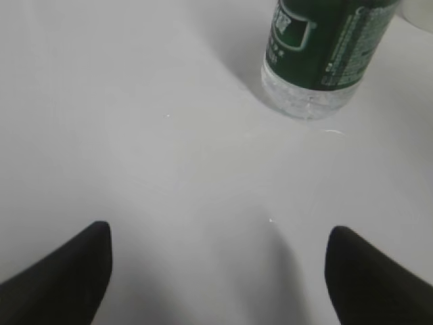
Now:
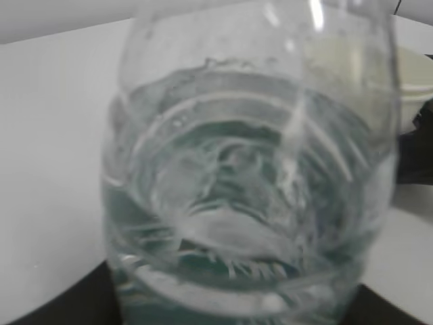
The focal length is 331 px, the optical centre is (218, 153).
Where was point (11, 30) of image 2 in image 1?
out of view
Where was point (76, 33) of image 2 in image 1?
out of view
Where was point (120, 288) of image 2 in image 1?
on the gripper
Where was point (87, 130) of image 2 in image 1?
out of view
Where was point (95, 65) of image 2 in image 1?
out of view
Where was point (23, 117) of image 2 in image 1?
out of view
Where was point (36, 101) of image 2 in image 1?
out of view
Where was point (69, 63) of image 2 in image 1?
out of view
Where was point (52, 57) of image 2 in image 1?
out of view
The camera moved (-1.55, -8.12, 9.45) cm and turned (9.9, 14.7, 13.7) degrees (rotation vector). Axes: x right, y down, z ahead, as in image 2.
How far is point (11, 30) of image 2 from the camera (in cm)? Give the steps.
In image 1: out of view, so can't triangulate
Depth by eye ≈ 36.4 cm
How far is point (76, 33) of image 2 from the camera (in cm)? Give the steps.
In image 1: out of view, so can't triangulate
Depth by eye ≈ 38.6 cm
